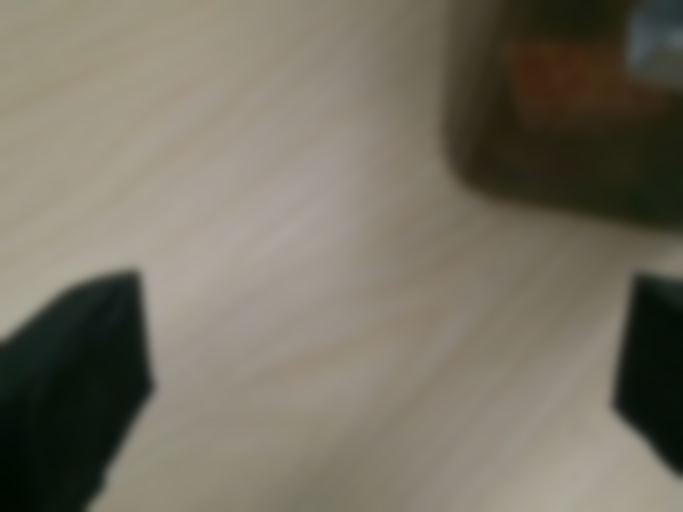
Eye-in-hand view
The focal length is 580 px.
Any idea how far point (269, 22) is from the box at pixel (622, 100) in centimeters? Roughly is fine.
About 16 cm
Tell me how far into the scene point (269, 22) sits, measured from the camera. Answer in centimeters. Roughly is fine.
About 26 cm
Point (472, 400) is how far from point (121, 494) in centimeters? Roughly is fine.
About 11 cm
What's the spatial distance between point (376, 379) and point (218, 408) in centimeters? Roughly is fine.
About 5 cm
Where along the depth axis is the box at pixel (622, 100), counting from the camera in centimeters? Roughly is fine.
About 17 cm
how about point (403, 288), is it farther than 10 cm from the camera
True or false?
True
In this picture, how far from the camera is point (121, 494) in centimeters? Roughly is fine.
About 16 cm
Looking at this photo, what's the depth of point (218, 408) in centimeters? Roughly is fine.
About 18 cm
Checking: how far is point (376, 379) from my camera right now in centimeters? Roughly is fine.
About 19 cm
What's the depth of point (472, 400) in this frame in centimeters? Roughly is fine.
About 19 cm
